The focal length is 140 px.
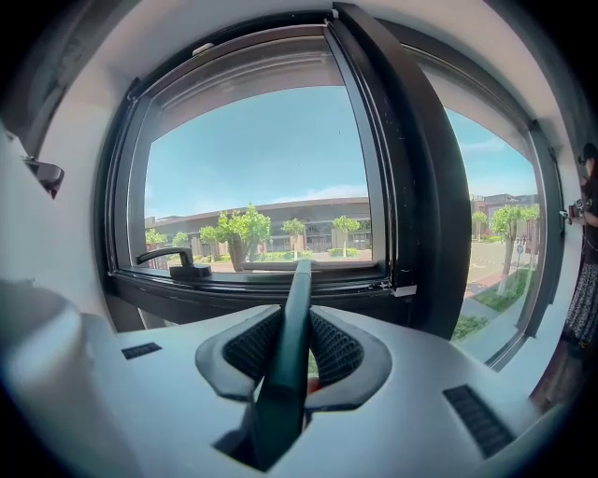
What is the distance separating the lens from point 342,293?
0.180 meters

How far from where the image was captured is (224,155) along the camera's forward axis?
307mm

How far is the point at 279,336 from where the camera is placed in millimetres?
88

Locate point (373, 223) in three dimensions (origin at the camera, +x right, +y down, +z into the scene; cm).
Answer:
(13.9, -2.3, 23.2)

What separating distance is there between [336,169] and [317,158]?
47 millimetres

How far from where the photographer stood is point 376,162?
194 millimetres

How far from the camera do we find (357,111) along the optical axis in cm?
21.3

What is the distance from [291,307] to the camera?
107 millimetres

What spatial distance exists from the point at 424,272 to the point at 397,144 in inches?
7.26

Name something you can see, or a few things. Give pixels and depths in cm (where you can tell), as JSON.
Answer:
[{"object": "handle", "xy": [297, 308], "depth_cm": 10.6}, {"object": "blade", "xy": [318, 265]}]

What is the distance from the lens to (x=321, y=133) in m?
0.263

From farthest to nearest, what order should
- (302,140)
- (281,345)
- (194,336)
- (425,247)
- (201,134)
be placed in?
(201,134) > (302,140) > (425,247) > (281,345) > (194,336)

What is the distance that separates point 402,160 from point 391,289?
183 mm

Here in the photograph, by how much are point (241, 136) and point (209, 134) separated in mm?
117

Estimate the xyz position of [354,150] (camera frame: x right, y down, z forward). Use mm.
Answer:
(123, -177, 253)

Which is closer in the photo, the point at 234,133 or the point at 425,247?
the point at 425,247

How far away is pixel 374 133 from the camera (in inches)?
7.11

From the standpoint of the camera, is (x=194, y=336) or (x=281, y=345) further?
(x=281, y=345)
